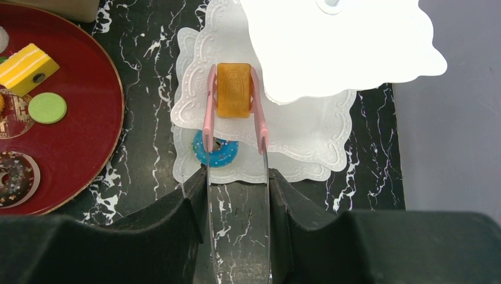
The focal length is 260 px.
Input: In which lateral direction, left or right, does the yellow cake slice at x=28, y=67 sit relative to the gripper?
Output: left
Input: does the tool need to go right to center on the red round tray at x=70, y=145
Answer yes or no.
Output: no
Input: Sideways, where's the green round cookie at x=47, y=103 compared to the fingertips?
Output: 26.9 centimeters to the left
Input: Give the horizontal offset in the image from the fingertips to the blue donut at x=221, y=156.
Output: 3.2 centimeters to the left
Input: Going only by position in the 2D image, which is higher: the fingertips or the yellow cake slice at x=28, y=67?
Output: the yellow cake slice at x=28, y=67
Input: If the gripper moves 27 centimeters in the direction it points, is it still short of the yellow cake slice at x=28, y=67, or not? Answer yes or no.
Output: no
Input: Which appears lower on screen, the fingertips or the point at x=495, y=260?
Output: the point at x=495, y=260
